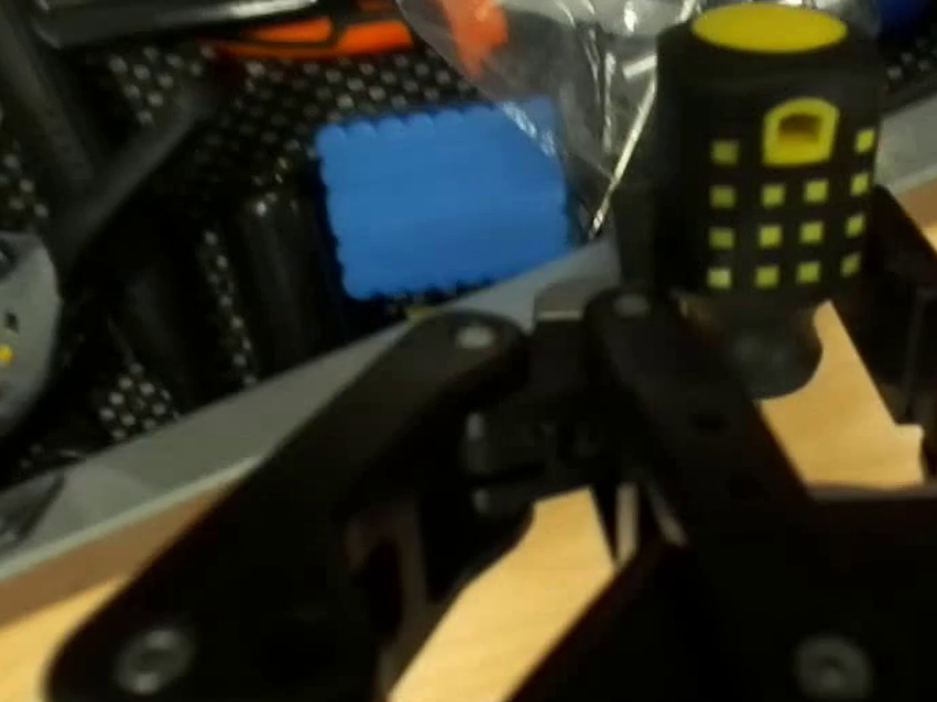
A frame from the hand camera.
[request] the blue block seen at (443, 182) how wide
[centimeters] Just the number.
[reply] 5.3
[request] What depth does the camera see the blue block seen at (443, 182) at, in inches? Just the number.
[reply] 8.9
